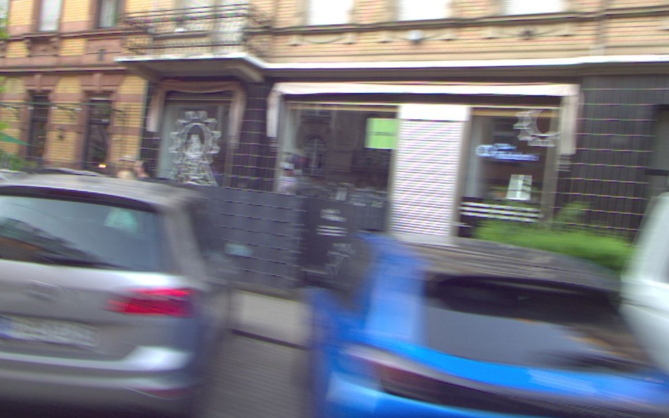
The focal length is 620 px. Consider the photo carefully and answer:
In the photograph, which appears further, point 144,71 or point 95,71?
point 95,71

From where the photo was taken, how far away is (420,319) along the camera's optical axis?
2.61 m

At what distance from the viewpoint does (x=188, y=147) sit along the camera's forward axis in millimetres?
16620

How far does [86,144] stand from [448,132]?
33.0 ft

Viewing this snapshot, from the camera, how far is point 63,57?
55.8 ft

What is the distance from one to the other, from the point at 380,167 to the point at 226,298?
1314 cm

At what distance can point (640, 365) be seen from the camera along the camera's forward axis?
2.60 metres

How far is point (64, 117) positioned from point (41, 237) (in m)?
14.9

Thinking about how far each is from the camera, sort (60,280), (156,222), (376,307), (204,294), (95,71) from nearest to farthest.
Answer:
(376,307) → (60,280) → (156,222) → (204,294) → (95,71)

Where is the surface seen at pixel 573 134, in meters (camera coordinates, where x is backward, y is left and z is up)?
(-11.21, -4.13, 1.24)

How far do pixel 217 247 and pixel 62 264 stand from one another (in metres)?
2.03

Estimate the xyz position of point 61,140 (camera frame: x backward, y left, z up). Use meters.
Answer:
(-16.80, 7.61, 1.85)

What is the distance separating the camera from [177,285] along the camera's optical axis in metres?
3.50

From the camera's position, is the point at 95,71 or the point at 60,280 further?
the point at 95,71

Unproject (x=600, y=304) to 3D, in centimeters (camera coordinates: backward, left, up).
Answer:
(-286, -118, -41)

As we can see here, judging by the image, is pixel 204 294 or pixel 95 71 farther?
pixel 95 71

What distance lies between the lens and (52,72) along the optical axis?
1702 cm

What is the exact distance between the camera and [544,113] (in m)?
11.6

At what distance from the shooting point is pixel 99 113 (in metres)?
18.4

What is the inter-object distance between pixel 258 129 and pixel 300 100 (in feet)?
3.71

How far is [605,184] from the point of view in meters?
10.9

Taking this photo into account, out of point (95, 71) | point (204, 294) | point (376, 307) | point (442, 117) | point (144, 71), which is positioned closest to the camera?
point (376, 307)

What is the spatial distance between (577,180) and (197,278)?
28.7 ft
